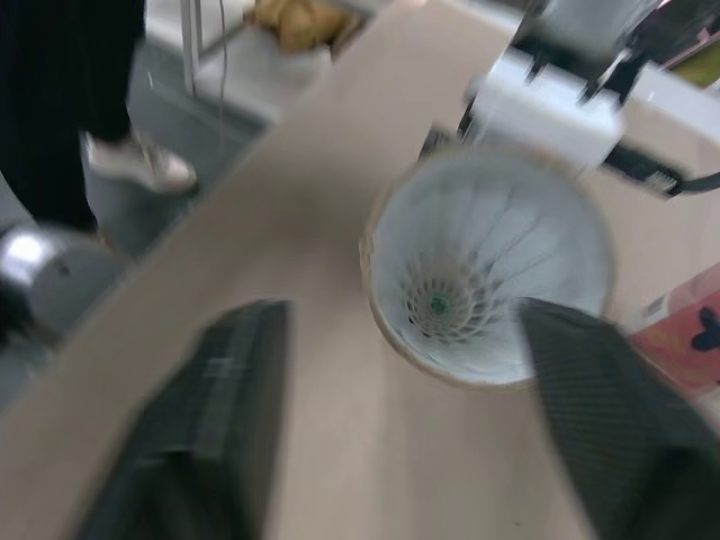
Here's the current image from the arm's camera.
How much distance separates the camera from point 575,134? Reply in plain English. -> Somewhere near 14.6 cm.
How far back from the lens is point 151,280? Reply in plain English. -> Roughly 22.8 cm.
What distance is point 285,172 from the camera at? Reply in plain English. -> 28.8 cm, roughly.
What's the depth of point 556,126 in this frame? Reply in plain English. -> Depth: 14.6 cm.
